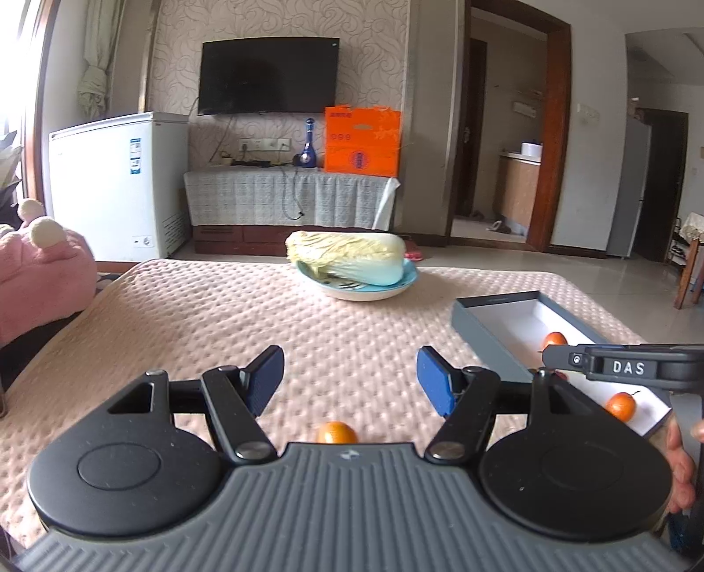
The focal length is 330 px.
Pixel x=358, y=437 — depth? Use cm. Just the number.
26.6
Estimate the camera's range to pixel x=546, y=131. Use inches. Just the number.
89.5
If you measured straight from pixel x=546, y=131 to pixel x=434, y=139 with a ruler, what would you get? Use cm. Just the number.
116.9
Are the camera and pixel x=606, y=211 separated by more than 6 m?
no
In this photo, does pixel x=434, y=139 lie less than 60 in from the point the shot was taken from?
no
